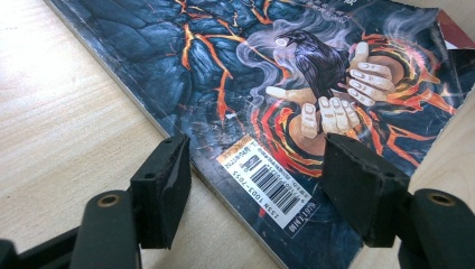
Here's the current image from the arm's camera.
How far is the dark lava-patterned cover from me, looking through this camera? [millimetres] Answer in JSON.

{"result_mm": 133}

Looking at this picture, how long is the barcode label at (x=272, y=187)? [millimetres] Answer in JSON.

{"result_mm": 39}

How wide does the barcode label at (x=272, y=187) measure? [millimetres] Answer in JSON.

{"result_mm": 16}

